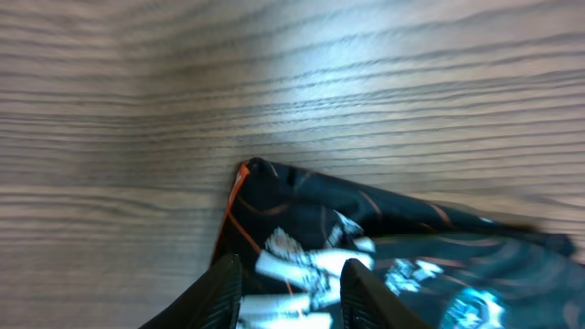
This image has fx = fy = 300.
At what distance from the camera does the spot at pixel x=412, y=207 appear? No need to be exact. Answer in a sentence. Its depth is about 185 millimetres.
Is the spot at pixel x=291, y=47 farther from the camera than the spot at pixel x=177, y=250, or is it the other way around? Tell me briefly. Probably the spot at pixel x=177, y=250.
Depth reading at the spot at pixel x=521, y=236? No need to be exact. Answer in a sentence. The depth is 193 millimetres.
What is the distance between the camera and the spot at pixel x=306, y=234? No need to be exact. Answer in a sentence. That's 161 millimetres.
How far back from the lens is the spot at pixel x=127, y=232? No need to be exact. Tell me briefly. Close to 176 millimetres.
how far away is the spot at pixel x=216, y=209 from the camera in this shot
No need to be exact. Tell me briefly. Estimated at 177 millimetres.
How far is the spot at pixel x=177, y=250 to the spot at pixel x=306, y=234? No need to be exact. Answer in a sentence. I'd say 82 millimetres.
